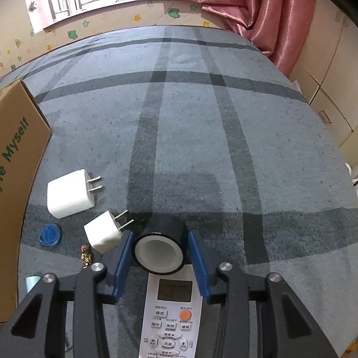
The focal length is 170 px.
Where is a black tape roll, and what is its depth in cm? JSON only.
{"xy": [162, 228], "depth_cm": 11.0}
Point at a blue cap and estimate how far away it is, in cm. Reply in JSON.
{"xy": [50, 234], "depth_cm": 15.5}
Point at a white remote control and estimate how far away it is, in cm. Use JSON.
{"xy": [173, 311], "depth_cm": 11.3}
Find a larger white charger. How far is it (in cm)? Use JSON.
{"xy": [69, 194], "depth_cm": 15.6}
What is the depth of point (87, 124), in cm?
22.7
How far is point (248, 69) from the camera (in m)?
0.296
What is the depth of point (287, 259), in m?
0.128
